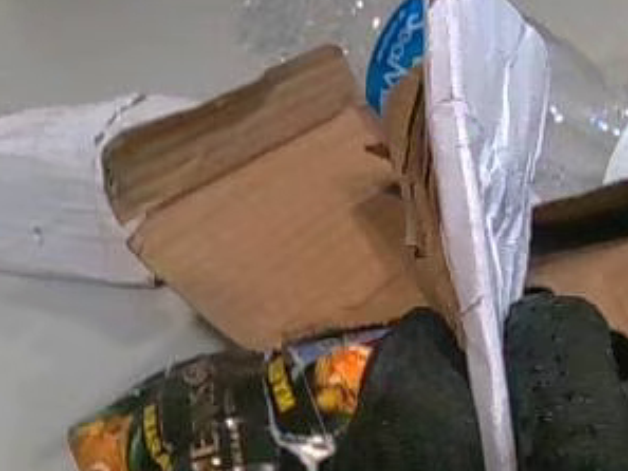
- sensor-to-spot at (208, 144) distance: 22.4 centimetres
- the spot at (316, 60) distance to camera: 24.8 centimetres
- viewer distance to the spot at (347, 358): 16.9 centimetres
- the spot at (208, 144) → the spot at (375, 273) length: 5.5 centimetres
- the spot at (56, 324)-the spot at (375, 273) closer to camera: the spot at (375, 273)
